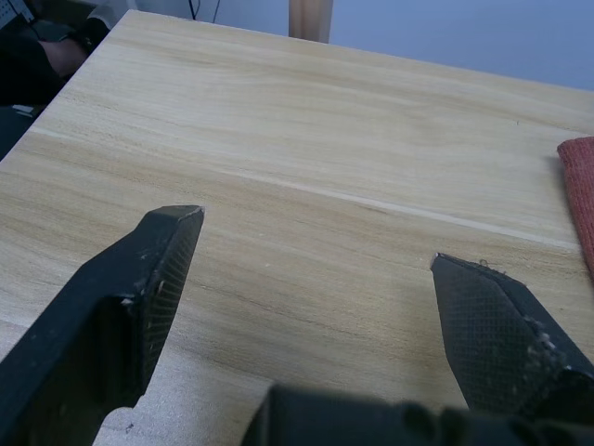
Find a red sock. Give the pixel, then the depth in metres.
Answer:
(581, 199), 0.145 metres

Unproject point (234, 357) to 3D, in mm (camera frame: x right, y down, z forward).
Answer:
(-20, 43, 118)

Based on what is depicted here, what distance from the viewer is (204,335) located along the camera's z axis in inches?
4.81

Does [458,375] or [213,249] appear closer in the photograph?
[458,375]

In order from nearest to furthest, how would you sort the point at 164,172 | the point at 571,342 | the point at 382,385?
the point at 571,342 → the point at 382,385 → the point at 164,172

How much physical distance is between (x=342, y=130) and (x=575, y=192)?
0.340 feet

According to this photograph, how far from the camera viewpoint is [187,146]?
171mm

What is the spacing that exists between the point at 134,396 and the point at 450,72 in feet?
0.714

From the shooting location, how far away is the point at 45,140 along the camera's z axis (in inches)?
6.76

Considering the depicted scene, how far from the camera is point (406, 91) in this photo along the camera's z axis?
19.7 centimetres

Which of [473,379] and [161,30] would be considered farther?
[161,30]

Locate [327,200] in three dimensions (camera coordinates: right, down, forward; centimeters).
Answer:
(1.3, -1.0, 15.5)

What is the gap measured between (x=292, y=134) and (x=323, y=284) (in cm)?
8.1

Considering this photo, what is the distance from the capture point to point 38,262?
0.134 metres

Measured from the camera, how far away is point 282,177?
0.534 ft

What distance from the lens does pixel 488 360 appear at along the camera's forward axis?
73mm

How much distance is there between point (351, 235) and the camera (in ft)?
0.474

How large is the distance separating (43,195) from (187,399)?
107 mm
